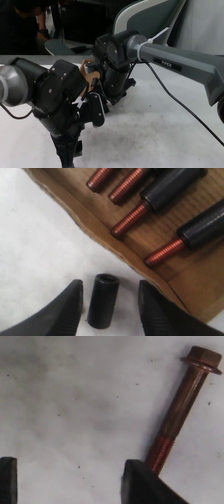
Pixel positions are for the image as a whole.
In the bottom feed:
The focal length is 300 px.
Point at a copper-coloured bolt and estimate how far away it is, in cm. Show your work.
Position in the image: (183, 406)
Endpoints: (147, 452), (210, 350)
Size in pixels = √((210 − 147)² + (452 − 350)²) = 120 px
Actual size ≈ 6.1 cm
Depth = focal length × actual size / size in pixels = 300 × 6.1 / 120 = 15.2 cm
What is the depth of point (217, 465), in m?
0.16
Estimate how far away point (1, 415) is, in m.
0.17
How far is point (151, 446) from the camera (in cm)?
16.3
